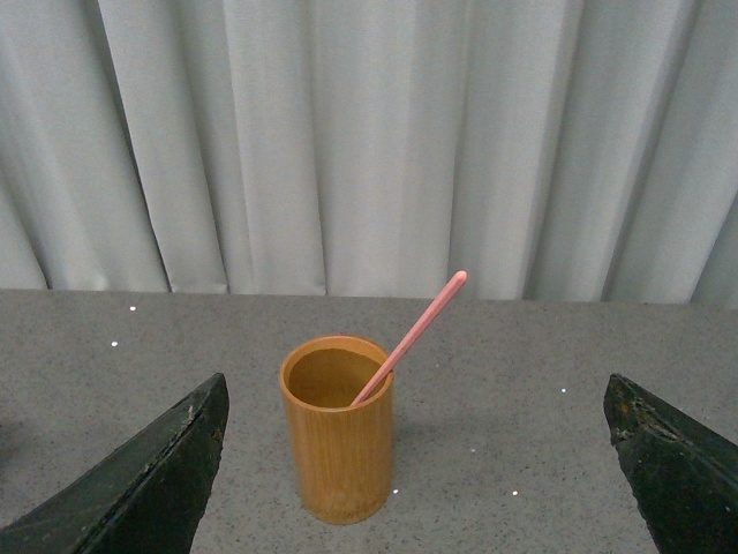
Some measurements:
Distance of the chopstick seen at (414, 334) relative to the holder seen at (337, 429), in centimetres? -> 8.1 centimetres
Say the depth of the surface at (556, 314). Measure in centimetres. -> 60.2 centimetres
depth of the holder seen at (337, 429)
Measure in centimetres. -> 30.1 centimetres
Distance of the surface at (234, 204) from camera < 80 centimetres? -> yes
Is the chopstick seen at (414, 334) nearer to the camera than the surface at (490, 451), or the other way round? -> the chopstick seen at (414, 334)
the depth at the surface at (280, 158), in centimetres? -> 53.0 centimetres
